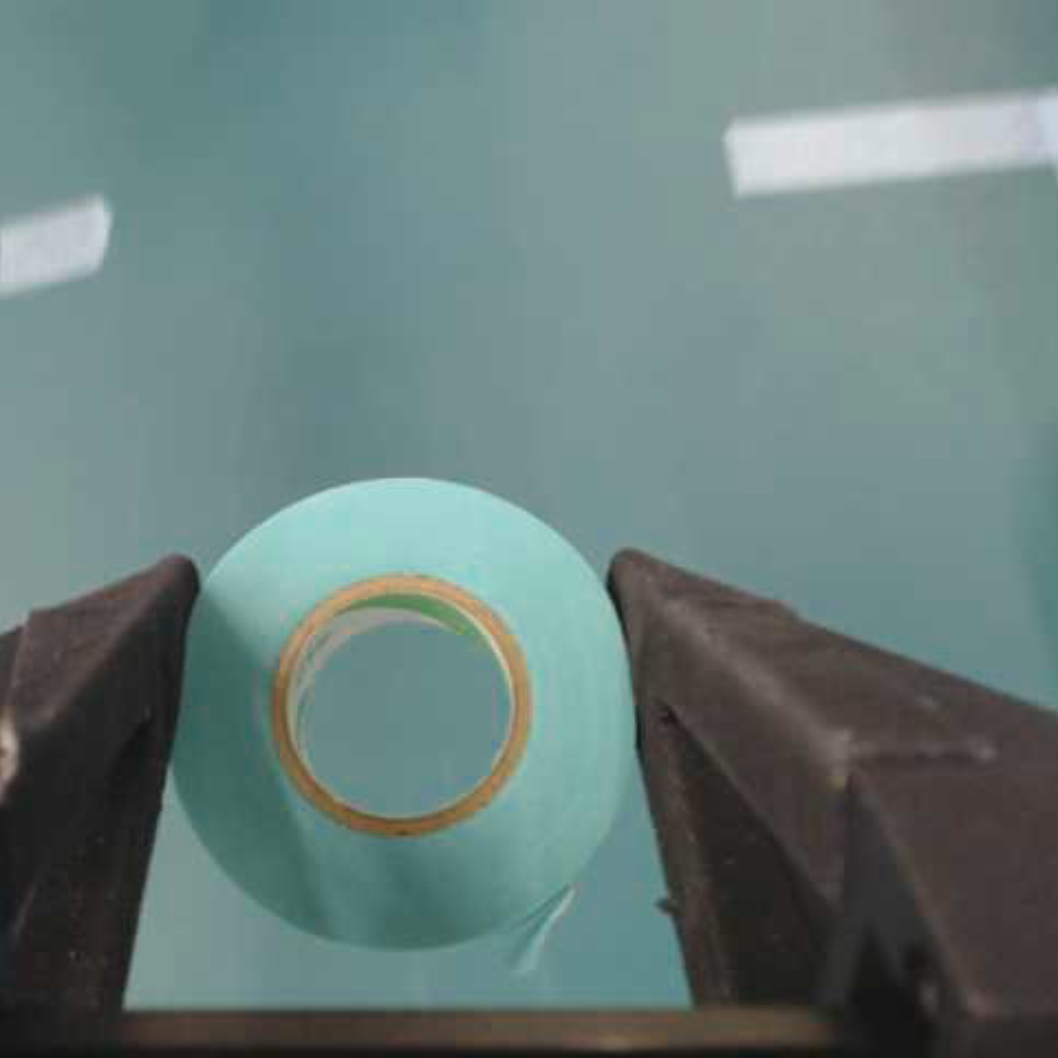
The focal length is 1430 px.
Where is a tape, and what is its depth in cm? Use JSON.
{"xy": [364, 556], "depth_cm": 16.0}
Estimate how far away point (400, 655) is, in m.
0.282
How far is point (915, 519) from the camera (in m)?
0.282
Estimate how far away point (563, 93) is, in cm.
32.9
